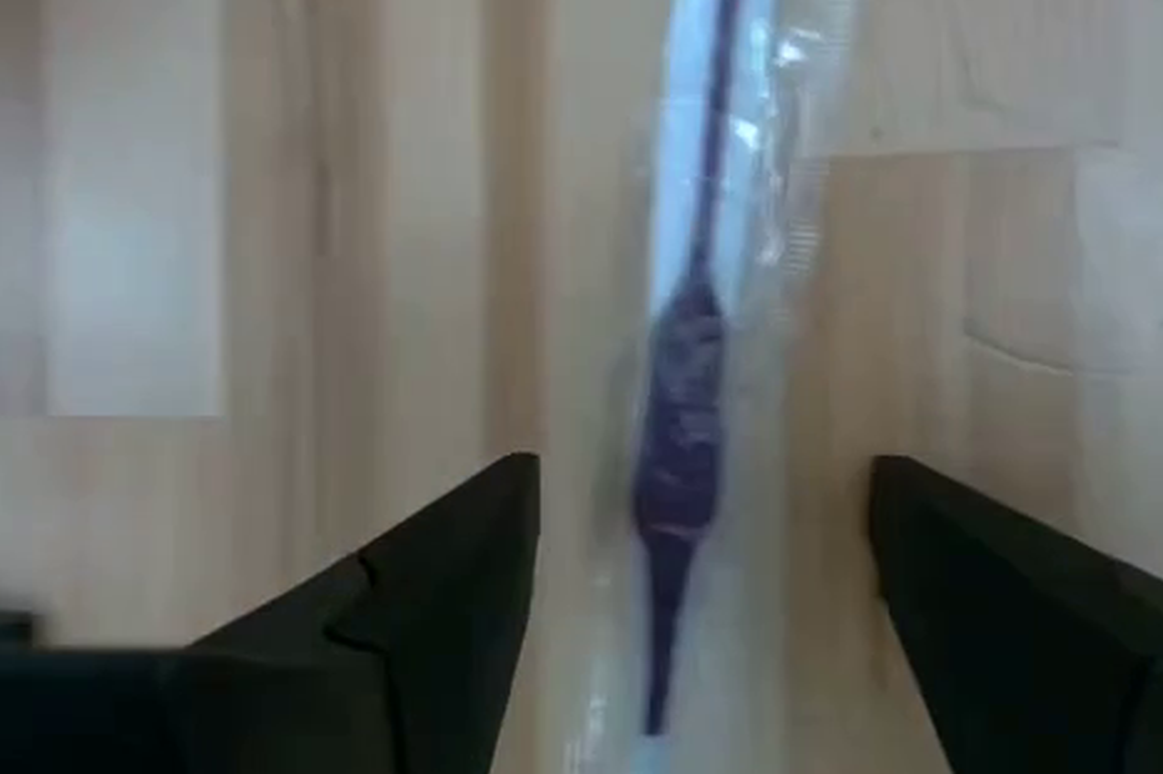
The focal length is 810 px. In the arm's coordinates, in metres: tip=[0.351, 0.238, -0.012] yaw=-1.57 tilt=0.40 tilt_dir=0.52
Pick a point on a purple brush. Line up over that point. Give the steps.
Purple brush: pixel (683, 434)
Spot straight below the gripper: (709, 486)
Gap right in the picture ≈ -0.002 m
Gap up in the picture ≈ 0.008 m
Picture right, in the arm's axes = (cos(yaw), sin(yaw)) = (cos(-1.57), sin(-1.57)) = (0.001, -1.000)
Picture up, in the arm's axes = (-sin(yaw), cos(yaw)) = (1.000, 0.001)
Move = gap right × picture right + gap up × picture up = -0.002 × (0.001, -1.000) + 0.008 × (1.000, 0.001) = (0.008, 0.002) m
Goal = tip + move = (0.351, 0.238) + (0.008, 0.002) = (0.359, 0.240) m
Distance to move = √(0.008² + 0.002²) = 0.008 m
Already lined up (within 0.02 m)? 0.008 < 0.02, so yes
